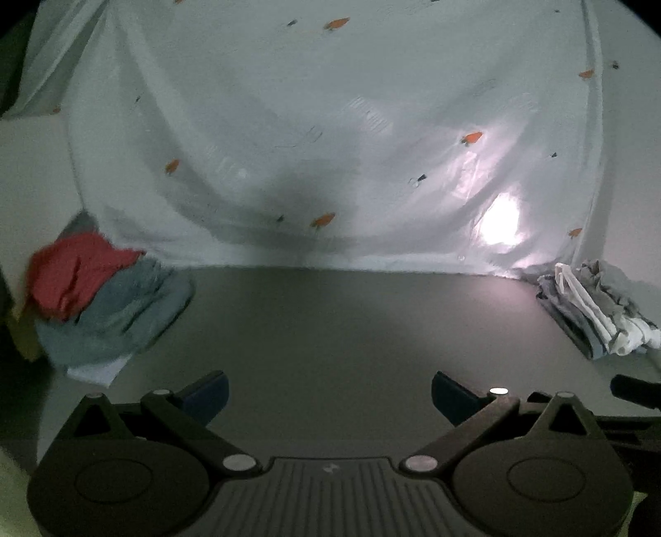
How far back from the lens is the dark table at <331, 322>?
65.6 centimeters.
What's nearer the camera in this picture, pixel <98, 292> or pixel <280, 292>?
Pixel <98, 292>.
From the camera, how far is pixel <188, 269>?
88.2 centimeters.
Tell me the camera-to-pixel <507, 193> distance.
75.5 centimeters.
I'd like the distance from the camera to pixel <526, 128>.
64.6 centimeters.
